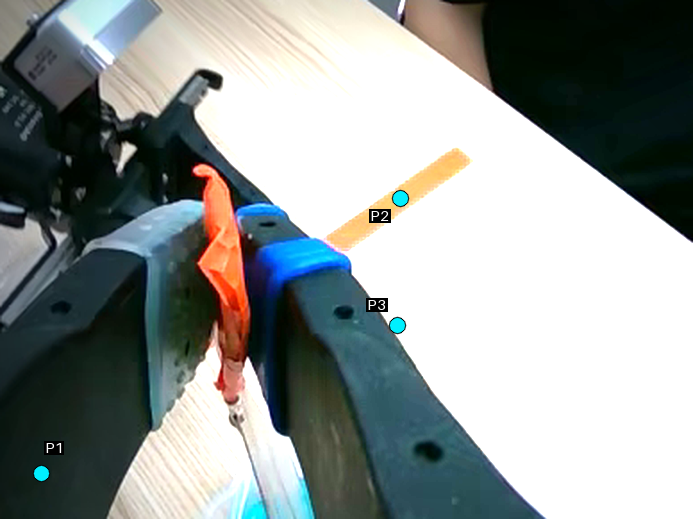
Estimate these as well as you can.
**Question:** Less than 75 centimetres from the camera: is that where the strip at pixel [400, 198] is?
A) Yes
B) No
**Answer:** A

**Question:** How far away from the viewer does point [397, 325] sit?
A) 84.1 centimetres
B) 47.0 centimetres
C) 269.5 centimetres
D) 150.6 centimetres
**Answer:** B

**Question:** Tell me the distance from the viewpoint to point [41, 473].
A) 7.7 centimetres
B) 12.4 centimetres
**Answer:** A

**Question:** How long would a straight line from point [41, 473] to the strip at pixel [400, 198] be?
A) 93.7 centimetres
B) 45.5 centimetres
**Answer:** B

